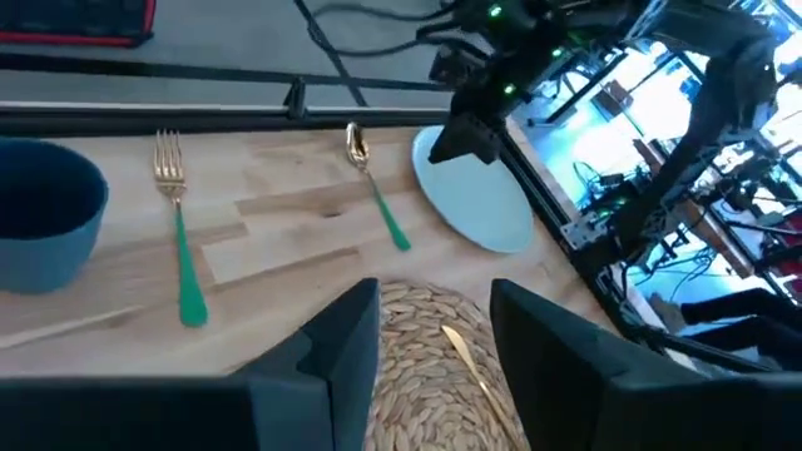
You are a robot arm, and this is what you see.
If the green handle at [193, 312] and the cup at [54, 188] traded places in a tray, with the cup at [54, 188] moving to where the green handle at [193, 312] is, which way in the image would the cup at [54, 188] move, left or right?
Right
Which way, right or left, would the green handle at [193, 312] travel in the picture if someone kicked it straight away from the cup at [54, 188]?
Right
